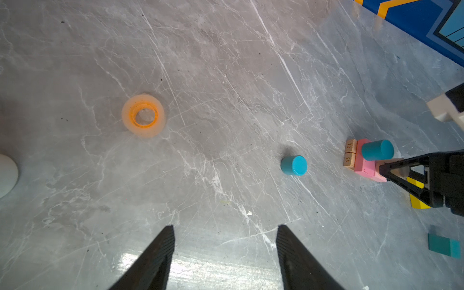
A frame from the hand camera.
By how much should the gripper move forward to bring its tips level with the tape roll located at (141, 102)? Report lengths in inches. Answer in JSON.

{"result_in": 6.1}

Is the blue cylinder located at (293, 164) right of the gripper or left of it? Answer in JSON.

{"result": "right"}

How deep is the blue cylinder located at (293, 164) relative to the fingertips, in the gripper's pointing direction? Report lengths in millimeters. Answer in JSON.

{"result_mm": 143}

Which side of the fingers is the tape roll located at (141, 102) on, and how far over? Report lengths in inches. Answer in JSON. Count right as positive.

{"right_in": -4.3}

